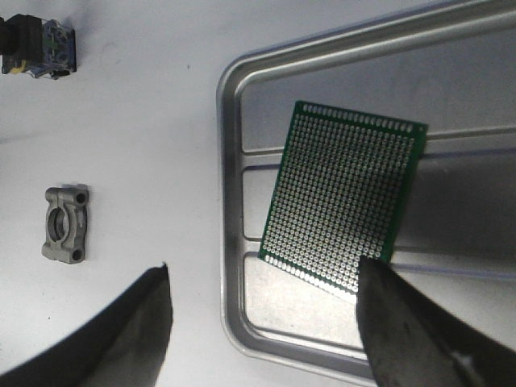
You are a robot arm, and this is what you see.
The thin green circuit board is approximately 60 millimetres in width.
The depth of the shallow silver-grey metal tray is 155 millimetres.
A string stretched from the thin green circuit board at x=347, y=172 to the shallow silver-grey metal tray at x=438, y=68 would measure 54 millimetres.
